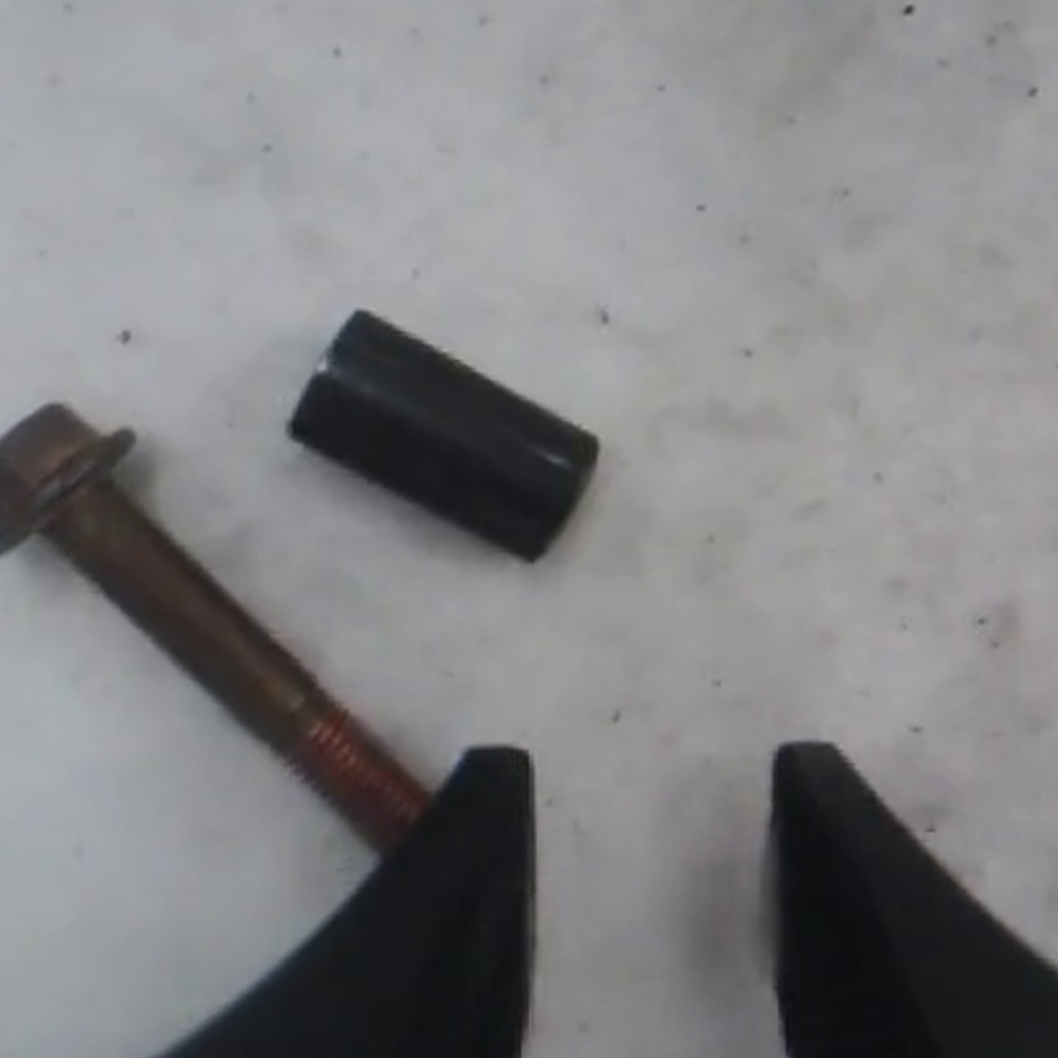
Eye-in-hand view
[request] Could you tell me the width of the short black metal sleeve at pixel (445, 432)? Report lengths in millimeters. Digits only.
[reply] 17
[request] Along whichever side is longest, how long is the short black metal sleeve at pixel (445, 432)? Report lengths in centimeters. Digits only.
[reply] 3.3
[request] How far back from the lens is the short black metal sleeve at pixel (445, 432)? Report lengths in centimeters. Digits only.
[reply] 14.5
